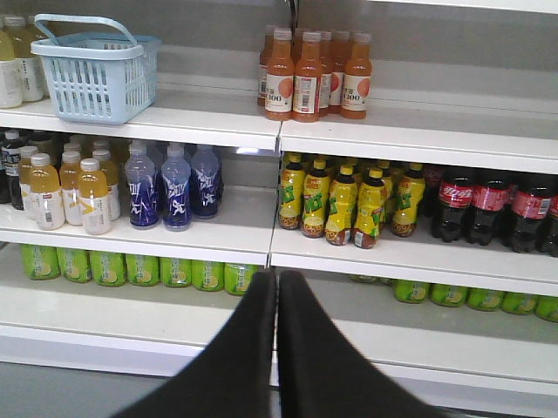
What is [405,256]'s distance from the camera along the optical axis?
41.39 inches

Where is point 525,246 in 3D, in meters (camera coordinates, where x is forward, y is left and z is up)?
(1.097, -0.627, -0.129)

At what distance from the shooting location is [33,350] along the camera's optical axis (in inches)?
45.94

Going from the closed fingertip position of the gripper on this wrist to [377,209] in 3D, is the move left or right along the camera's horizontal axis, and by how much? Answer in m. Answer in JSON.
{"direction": "right", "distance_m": 0.237}

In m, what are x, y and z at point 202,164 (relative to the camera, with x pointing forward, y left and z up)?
(1.106, 0.190, 0.081)

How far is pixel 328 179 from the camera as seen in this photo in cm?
104.1

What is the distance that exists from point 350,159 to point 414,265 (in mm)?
292

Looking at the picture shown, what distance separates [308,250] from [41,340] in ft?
2.376

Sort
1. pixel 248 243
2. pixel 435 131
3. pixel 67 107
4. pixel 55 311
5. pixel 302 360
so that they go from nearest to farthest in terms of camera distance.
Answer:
pixel 302 360
pixel 67 107
pixel 435 131
pixel 248 243
pixel 55 311

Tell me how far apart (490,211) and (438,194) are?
0.414 feet

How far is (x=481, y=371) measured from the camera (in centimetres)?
106.7

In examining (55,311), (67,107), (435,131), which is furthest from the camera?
(55,311)

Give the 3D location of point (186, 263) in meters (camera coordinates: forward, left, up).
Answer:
(1.246, 0.261, -0.196)

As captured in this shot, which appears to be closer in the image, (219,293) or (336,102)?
(336,102)

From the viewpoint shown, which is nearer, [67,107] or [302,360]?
[302,360]

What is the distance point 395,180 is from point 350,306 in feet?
1.309

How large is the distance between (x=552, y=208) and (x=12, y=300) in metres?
1.420

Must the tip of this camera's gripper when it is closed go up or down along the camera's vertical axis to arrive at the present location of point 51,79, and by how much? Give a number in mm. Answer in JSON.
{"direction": "up", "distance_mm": 259}

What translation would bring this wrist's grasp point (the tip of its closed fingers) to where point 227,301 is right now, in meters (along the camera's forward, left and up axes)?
(1.126, 0.141, -0.276)

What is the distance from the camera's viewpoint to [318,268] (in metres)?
1.030

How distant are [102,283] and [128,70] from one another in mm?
678

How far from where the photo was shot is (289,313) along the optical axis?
0.093m

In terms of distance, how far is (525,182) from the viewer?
3.469 feet

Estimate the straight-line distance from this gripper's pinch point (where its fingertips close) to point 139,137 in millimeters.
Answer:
872

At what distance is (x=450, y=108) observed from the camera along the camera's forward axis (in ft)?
3.870

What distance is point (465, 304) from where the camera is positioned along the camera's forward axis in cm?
128.7

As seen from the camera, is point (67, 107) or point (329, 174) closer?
point (67, 107)
